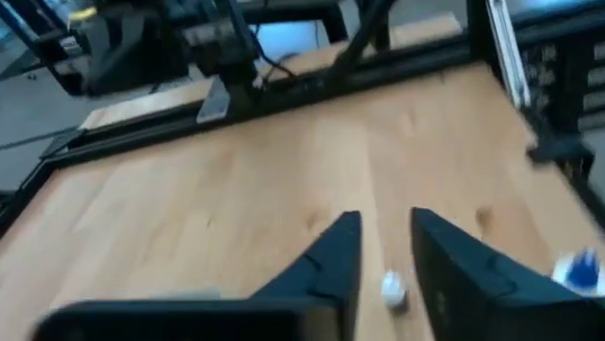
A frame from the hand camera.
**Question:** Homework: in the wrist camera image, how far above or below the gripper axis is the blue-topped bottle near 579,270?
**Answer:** 0.062 metres down

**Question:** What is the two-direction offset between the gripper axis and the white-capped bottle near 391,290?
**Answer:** 0.021 metres right; 0.132 metres down

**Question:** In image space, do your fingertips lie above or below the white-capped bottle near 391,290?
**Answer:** Above

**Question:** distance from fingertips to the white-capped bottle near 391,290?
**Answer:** 0.182 metres

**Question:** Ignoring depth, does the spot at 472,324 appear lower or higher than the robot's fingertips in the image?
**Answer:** Lower

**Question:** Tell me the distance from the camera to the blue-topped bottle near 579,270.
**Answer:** 0.182 metres

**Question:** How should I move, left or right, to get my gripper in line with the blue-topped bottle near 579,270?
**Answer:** Right

